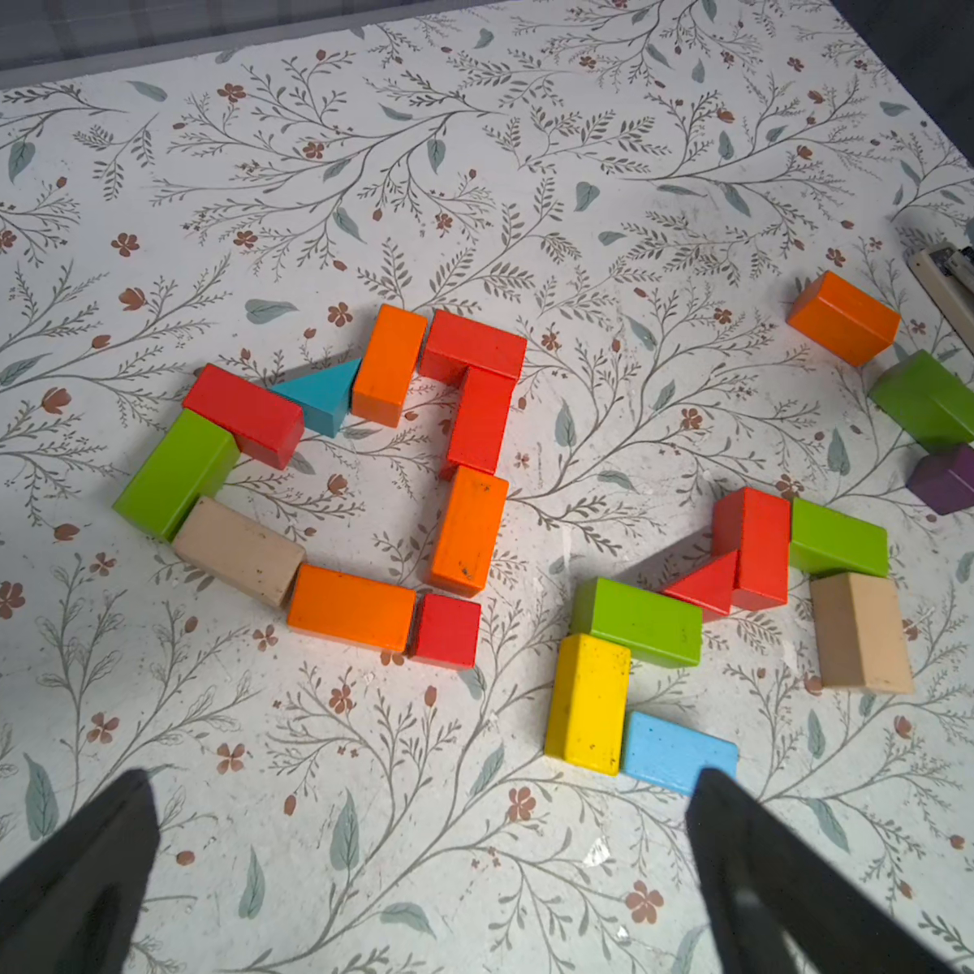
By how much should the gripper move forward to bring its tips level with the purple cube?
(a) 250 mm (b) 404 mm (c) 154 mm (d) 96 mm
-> (a)
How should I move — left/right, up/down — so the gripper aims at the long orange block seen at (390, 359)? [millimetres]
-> 17 mm to the left; 6 mm up
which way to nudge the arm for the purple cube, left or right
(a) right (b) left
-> (a)
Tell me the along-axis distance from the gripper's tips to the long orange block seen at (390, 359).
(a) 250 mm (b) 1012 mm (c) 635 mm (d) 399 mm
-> (a)
